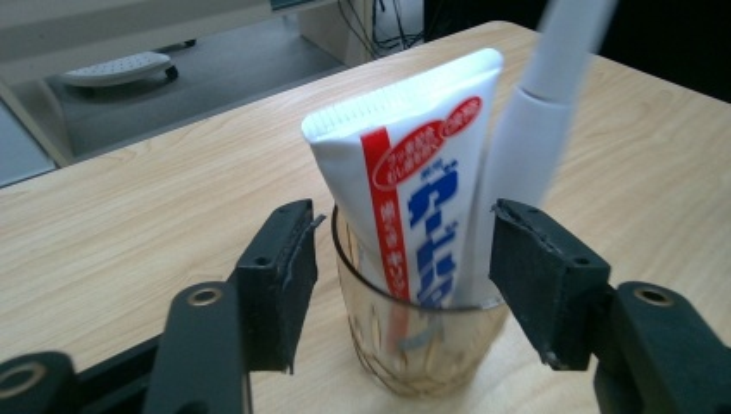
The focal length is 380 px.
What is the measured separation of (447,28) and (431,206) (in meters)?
1.451

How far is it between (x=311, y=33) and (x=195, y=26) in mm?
793

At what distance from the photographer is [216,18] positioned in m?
1.160

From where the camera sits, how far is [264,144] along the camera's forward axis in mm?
337

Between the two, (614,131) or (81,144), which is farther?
(81,144)

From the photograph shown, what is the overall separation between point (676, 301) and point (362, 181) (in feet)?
0.206

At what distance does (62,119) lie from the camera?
1.347 meters

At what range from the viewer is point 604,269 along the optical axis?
0.224 feet

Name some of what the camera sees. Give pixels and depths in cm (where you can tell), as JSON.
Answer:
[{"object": "clear glass cup", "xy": [423, 351]}, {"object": "white toothbrush", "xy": [537, 145], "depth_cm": 11.1}, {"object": "white toothpaste tube", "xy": [414, 181], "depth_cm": 10.8}]

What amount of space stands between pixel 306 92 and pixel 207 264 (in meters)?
0.223

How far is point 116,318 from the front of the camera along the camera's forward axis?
8.75 inches

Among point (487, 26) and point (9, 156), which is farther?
point (9, 156)

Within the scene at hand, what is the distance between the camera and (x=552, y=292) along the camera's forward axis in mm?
73

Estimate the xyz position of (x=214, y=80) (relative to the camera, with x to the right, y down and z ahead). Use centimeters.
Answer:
(-63.7, -53.5, 157.0)

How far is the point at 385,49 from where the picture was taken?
160.4cm

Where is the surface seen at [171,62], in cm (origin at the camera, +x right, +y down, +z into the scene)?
(-80.0, -59.4, 152.9)

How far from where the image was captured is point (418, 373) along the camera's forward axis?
0.527 ft

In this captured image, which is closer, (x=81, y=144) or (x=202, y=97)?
(x=81, y=144)
